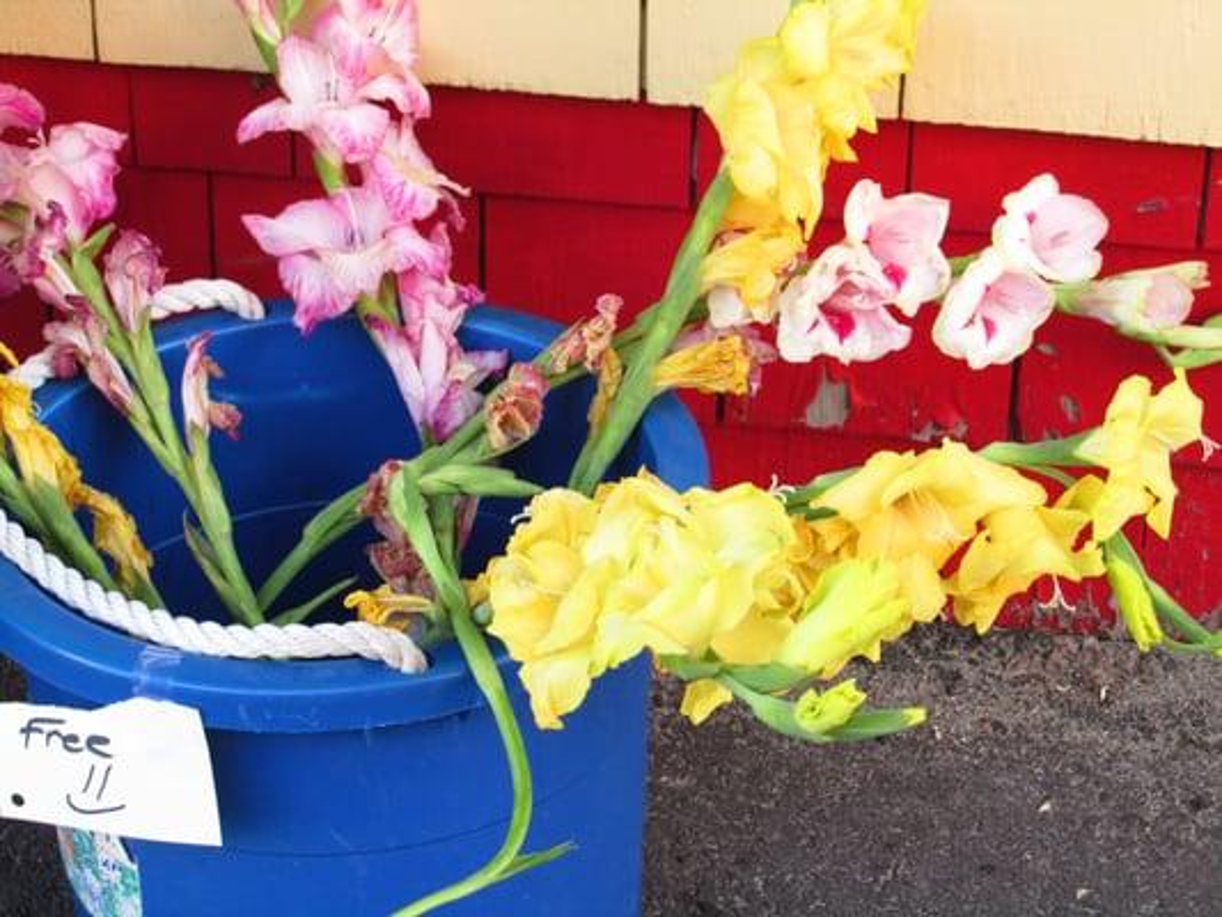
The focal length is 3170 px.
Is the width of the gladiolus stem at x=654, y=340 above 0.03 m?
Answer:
No
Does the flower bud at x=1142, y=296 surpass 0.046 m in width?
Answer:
No
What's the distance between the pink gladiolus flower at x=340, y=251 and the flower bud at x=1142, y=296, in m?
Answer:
0.45
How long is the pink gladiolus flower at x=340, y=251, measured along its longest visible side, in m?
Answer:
0.10
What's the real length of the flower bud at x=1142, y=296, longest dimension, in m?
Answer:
0.08
